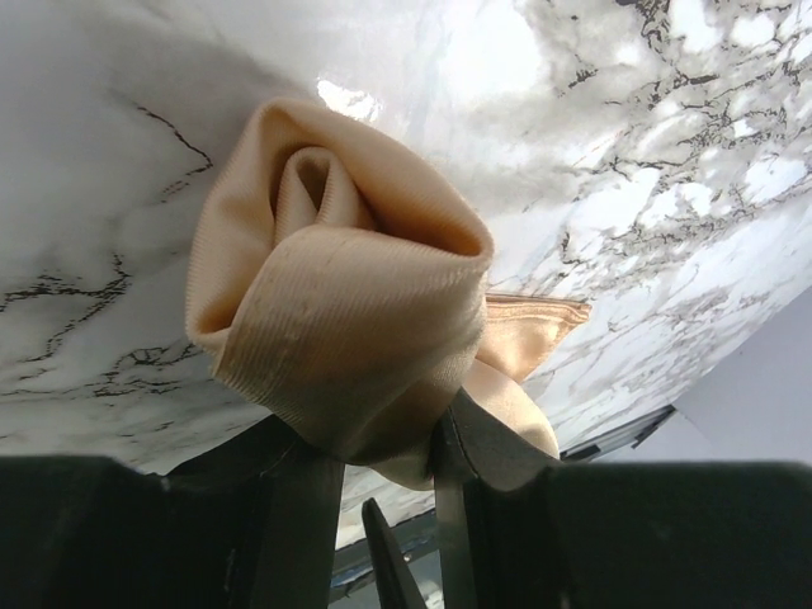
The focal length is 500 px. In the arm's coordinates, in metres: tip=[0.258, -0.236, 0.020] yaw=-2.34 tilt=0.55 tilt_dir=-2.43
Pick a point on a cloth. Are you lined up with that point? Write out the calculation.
Cloth: at (339, 310)
Going straight down, the gripper lands at: (374, 353)
Offset right in the image ≈ -0.019 m
Offset up in the image ≈ 0.070 m
Image right, in the arm's axes = (cos(yaw), sin(yaw)) = (cos(-2.34), sin(-2.34)) = (-0.696, -0.718)
Image up, in the arm's axes = (-sin(yaw), cos(yaw)) = (0.718, -0.696)
Move = offset right × image right + offset up × image up = -0.019 × (-0.696, -0.718) + 0.070 × (0.718, -0.696) = (0.063, -0.035) m
Target = tip + move = (0.258, -0.236) + (0.063, -0.035) = (0.321, -0.271) m
Distance to move = √(0.063² + (-0.035)²) = 0.072 m
Lined up (within 0.02 m)? 0.072 ≥ 0.02, so no
